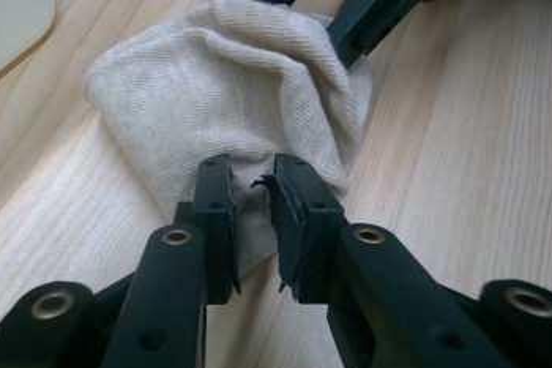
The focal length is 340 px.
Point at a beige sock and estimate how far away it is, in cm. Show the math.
Pixel: (227, 82)
Endpoints: (144, 181), (335, 57)
Size in the image = √((335 - 144)² + (181 - 57)²) = 228 px
Actual size ≈ 7.1 cm
Distance = focal length × actual size / size in the image = 340 × 7.1 / 228 = 10.6 cm
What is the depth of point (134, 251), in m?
0.113
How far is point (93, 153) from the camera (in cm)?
12.8
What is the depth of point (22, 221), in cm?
11.5
